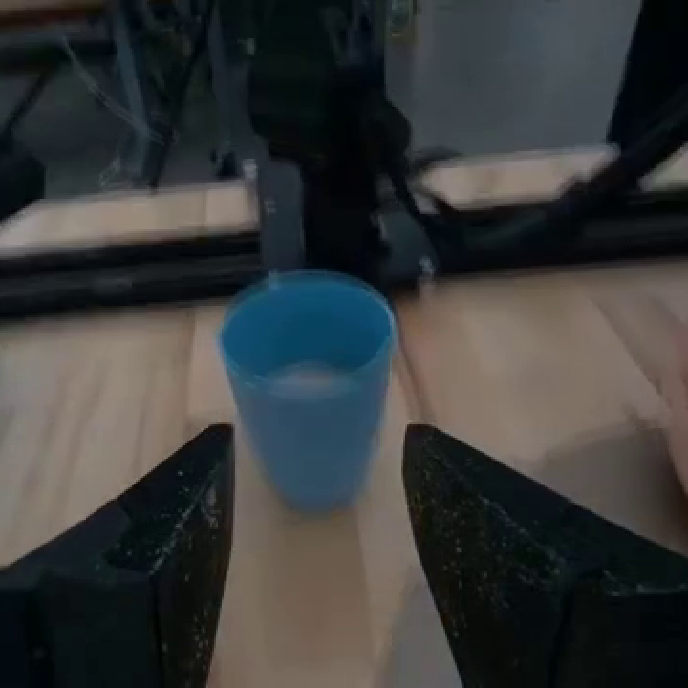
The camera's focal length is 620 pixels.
The longest measurement of the light blue cup is around 10.3 cm.
Looking through the camera, the light blue cup is about 29.2 cm away.
The true width of the light blue cup is 6.6 cm.
